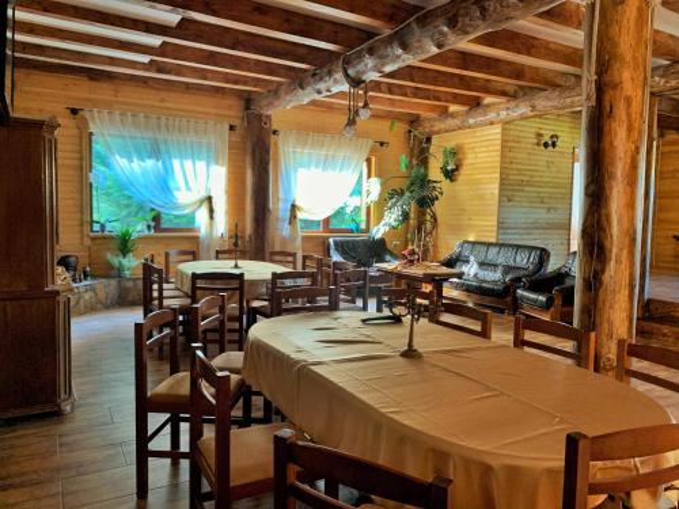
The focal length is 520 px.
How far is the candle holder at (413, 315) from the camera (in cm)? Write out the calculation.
Endpoints: (406, 282), (418, 356)
Real size ≈ 31.4 cm
Size in the image = sqrt((418 - 406)^2 + (356 - 282)^2) = 75 px
Depth = focal length * real size / size in the image = 520 * 31.4 / 75 = 217.7 cm
